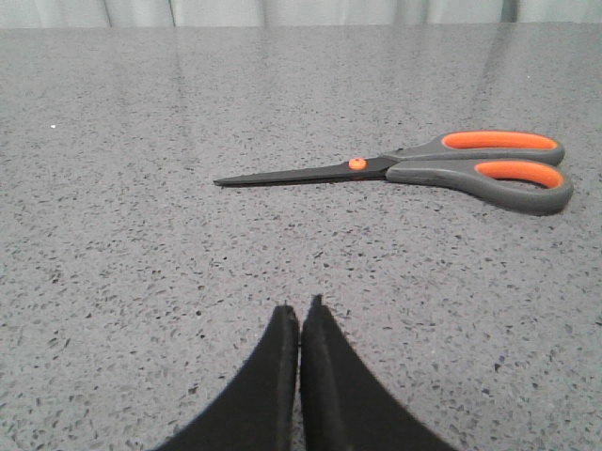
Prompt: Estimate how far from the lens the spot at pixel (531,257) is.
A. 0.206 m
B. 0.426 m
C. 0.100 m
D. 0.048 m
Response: A

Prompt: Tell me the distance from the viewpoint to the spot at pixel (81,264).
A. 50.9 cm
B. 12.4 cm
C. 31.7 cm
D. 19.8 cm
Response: D

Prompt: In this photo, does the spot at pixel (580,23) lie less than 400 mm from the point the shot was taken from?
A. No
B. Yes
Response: A

